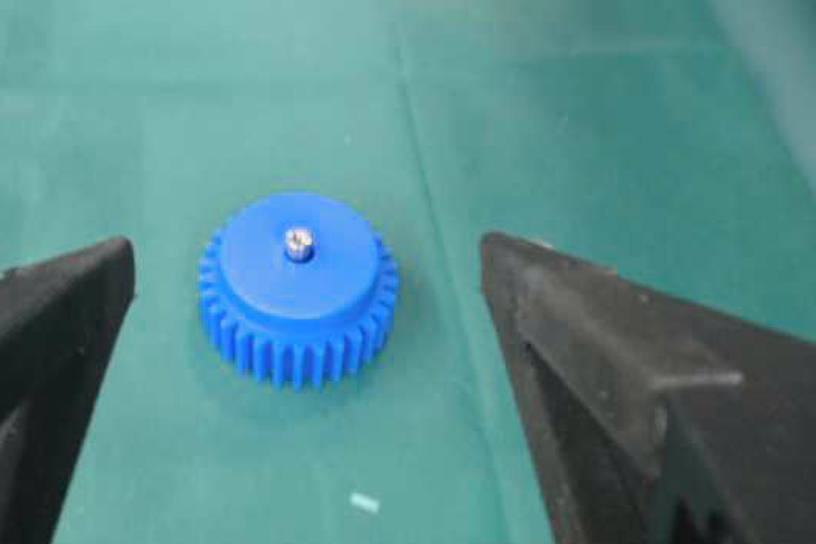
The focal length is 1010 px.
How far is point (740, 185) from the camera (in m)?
0.53
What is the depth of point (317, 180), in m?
0.52
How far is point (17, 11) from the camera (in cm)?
59.0
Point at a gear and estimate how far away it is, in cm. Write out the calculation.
Location: (298, 289)
Edges: (200, 290), (397, 290)
Size in the image = 397 − 200 = 197 px
True size ≈ 8.8 cm
Depth = focal length × true size / size in the image = 1010 × 8.8 / 197 = 45.1 cm
